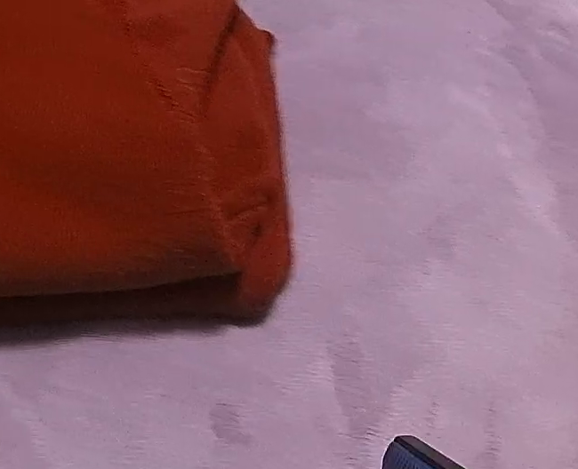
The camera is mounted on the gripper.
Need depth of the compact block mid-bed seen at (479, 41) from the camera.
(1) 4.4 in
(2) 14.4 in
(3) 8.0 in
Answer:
2
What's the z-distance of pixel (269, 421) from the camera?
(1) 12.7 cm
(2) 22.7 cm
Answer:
2
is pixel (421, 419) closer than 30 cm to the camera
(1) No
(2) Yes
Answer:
2
